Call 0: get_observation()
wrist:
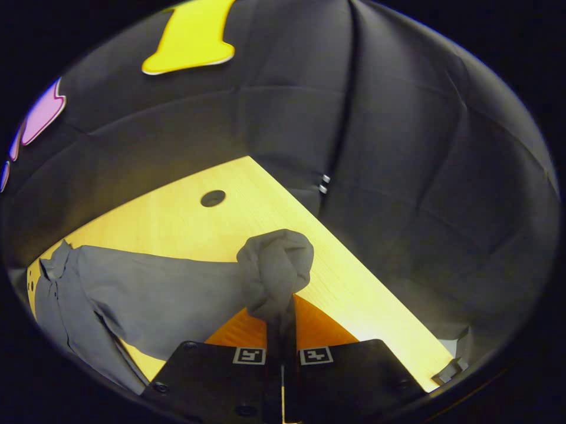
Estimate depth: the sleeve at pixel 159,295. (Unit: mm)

198 millimeters

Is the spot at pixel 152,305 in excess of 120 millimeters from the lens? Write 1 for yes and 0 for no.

1

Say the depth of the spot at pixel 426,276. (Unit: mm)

459 millimeters

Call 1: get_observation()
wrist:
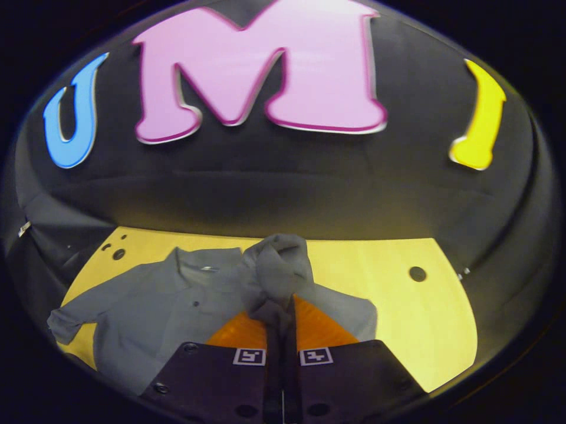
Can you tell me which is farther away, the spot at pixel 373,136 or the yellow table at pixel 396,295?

the yellow table at pixel 396,295

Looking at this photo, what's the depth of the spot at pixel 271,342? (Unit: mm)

74 millimeters

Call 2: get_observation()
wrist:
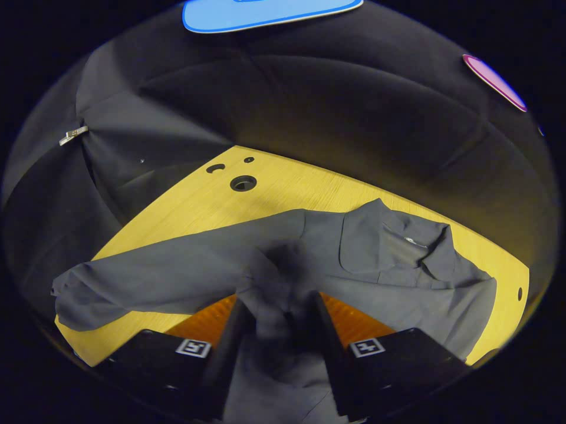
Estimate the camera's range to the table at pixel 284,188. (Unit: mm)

348 millimeters

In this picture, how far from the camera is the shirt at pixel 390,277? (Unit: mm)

213 millimeters

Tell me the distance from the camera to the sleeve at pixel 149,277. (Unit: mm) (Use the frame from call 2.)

207 millimeters

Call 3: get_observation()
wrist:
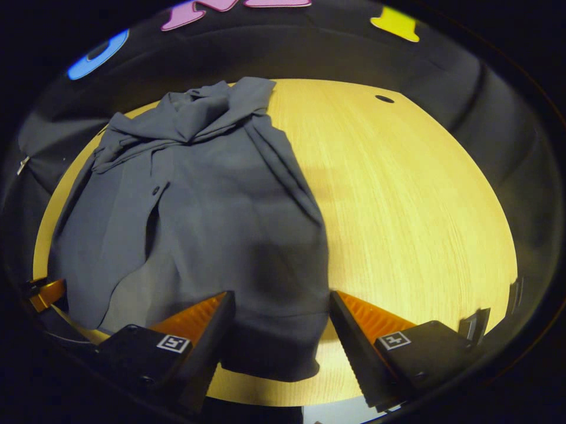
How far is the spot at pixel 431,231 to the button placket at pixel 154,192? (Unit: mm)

341 millimeters

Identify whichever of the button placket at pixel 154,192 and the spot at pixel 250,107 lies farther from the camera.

the spot at pixel 250,107

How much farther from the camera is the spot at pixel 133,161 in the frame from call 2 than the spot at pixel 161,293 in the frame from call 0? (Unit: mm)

235 millimeters

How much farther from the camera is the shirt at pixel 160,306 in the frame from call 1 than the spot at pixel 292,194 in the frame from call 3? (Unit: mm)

98 millimeters

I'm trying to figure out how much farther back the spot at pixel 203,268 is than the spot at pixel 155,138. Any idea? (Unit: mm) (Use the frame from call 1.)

164 millimeters

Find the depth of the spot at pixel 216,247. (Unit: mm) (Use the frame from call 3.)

158 millimeters

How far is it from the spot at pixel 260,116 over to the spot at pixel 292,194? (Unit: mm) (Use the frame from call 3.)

169 millimeters

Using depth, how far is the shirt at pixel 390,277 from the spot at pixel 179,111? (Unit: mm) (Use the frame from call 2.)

587 millimeters

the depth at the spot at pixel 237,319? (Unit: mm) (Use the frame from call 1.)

101 millimeters

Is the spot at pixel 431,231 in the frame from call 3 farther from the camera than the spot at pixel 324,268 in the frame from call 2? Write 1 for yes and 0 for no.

0

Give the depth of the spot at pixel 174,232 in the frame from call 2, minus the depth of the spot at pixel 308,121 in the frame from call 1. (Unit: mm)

45 millimeters

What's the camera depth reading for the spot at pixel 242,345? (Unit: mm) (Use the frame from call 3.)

109 millimeters

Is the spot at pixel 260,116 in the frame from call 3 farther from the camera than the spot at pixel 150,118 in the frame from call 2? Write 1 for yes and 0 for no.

0

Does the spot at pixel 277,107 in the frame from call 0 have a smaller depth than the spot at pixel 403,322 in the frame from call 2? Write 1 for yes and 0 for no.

0

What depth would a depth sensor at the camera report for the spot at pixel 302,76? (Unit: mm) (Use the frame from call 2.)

202 millimeters

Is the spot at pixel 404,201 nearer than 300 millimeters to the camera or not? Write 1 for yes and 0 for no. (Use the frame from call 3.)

1

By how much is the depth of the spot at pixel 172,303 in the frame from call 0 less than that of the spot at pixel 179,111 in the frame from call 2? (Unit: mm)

176 millimeters

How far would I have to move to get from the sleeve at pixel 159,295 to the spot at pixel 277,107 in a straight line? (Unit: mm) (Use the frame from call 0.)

501 millimeters

